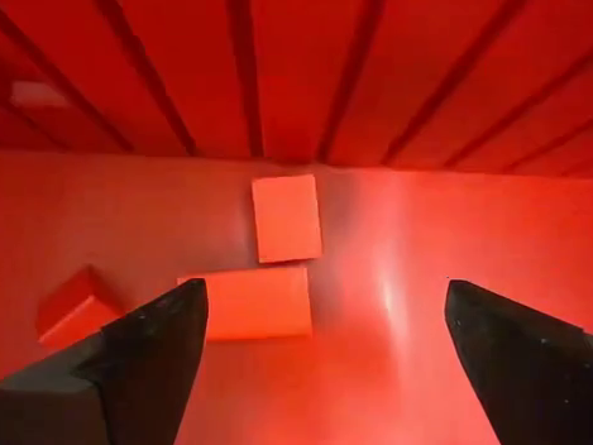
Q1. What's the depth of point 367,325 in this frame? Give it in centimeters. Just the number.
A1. 20.6

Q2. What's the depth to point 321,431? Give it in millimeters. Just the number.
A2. 197

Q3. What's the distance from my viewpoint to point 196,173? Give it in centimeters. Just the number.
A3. 21.5

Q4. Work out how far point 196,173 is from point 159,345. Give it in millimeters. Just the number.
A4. 151

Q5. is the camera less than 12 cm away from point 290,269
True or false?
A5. false

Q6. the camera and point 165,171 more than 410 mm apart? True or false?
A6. false

